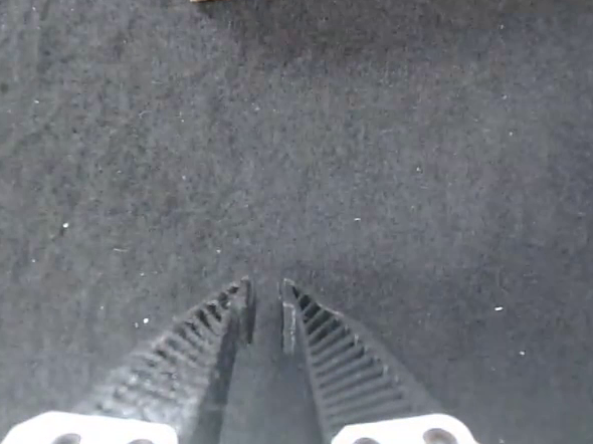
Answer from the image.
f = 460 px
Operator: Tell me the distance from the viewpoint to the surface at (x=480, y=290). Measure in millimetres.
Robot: 140 mm
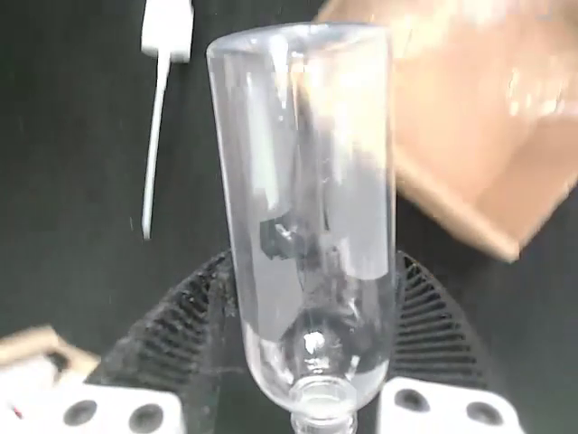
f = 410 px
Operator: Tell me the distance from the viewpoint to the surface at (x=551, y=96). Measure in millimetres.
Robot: 250 mm
